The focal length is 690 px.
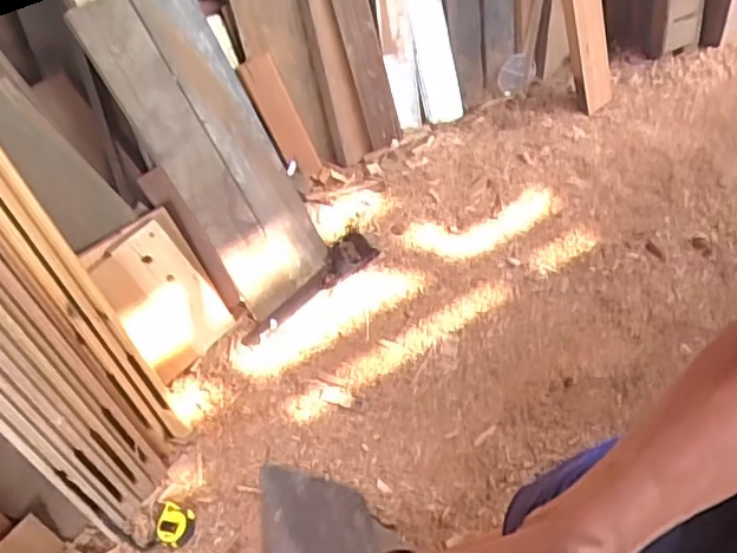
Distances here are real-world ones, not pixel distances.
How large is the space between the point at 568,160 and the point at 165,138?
36.85 inches

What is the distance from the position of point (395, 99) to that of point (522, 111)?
0.333 metres

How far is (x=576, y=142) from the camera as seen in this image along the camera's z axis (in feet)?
5.542

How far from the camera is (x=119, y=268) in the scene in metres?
1.296

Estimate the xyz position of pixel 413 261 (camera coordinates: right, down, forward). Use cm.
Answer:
(9.8, -3.2, 148.7)

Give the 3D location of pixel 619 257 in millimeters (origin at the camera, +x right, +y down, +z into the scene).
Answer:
(546, -42, 1504)

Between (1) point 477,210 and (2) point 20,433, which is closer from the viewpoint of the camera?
(2) point 20,433

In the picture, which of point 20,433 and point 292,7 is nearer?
point 20,433

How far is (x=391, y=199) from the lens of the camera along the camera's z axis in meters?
1.608

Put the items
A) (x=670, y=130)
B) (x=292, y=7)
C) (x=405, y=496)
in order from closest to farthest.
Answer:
(x=405, y=496) → (x=292, y=7) → (x=670, y=130)

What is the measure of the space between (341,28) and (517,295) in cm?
74.6

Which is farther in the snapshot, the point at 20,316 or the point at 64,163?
the point at 64,163

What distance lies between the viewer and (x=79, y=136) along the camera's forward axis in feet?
4.561

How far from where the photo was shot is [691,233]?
1.512 meters

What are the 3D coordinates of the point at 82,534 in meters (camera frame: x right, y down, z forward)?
(-0.519, 0.467, 1.251)

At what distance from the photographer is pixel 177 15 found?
1.208 meters

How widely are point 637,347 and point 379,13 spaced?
3.191 feet

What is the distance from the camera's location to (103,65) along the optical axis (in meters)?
1.182

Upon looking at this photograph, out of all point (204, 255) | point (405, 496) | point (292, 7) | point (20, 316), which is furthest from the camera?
point (292, 7)

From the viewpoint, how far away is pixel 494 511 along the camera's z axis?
4.037 ft

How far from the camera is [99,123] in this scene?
4.508 ft

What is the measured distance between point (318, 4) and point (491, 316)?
0.800 meters

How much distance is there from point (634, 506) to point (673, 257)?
126.9 centimetres
